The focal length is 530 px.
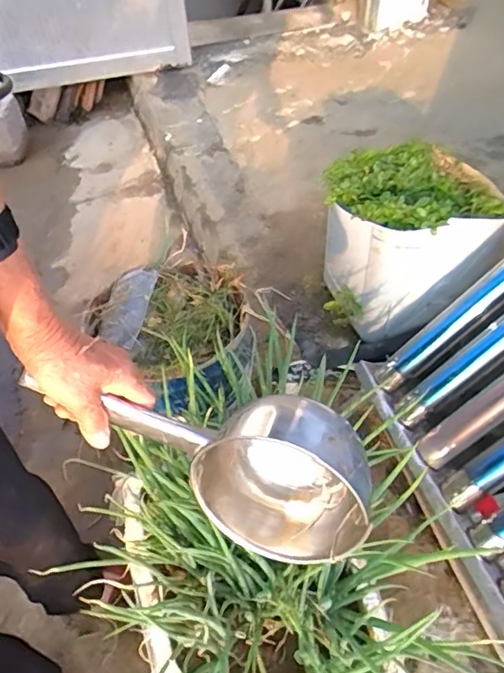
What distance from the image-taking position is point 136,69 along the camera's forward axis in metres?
1.801

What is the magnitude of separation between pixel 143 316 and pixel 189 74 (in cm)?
124.6

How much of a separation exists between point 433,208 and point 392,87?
134.3 cm

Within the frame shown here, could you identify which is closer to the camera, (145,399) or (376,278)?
(145,399)

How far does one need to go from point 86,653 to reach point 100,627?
42 millimetres

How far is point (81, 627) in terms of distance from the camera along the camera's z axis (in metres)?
0.949

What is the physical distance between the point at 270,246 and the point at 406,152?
0.448 m

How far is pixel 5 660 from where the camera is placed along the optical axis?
691 mm

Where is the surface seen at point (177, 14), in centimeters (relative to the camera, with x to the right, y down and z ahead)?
(-23.4, -101.6, 167.1)

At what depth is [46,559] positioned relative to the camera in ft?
2.060

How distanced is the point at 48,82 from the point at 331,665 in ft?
6.275

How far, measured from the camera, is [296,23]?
7.292 feet

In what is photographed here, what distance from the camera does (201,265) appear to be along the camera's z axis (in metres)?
1.018

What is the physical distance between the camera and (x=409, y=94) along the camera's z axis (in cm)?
204.6

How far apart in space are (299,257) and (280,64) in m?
1.039

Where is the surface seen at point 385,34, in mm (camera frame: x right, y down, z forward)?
(550, -1239, 2147)

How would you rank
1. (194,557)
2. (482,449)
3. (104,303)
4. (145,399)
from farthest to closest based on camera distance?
(104,303), (482,449), (194,557), (145,399)

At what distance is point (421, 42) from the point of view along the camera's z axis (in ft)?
7.347

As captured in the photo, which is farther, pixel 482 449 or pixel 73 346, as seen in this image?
pixel 482 449

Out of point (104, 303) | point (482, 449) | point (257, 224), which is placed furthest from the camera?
point (257, 224)

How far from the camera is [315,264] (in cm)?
137.2

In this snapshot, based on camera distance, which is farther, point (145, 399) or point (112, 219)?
point (112, 219)

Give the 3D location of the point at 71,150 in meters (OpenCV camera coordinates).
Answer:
(-0.609, -0.629, 1.814)
